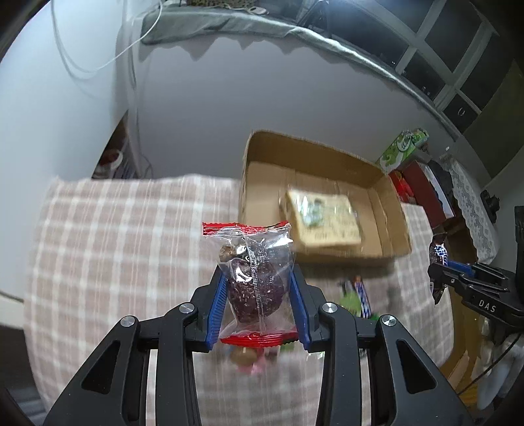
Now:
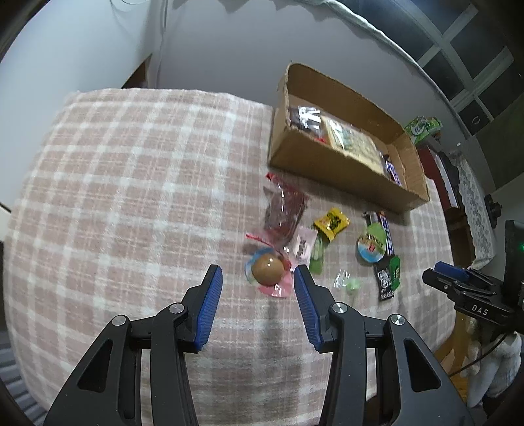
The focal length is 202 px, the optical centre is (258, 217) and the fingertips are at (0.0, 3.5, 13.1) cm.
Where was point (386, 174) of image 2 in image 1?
[361, 240]
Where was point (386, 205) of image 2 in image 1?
[365, 265]
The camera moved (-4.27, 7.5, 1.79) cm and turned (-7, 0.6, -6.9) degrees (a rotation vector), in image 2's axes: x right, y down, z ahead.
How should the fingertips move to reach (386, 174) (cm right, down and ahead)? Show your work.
Match in image 1: (361, 240)
Lens distortion: too large to triangulate
Depth by eye ≈ 24.9 cm
Right of the camera ≈ 18.9 cm
Down from the camera ≈ -6.4 cm
From the fingertips = (right, down, depth) - fingertips = (18.9, -6.4, 24.9) - (0.0, 3.5, 13.1) = (18.9, -9.9, 11.8) cm
If I closed now, would that point be between the fingertips? no
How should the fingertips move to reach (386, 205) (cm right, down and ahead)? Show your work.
Match in image 1: (365, 265)
Lens distortion: too large to triangulate
Depth by eye ≈ 25.9 cm
Right of the camera ≈ 19.2 cm
Down from the camera ≈ -1.8 cm
From the fingertips = (right, down, depth) - fingertips = (19.2, -1.8, 25.9) - (0.0, 3.5, 13.1) = (19.2, -5.3, 12.8) cm
If I closed now, would that point be between the fingertips? no
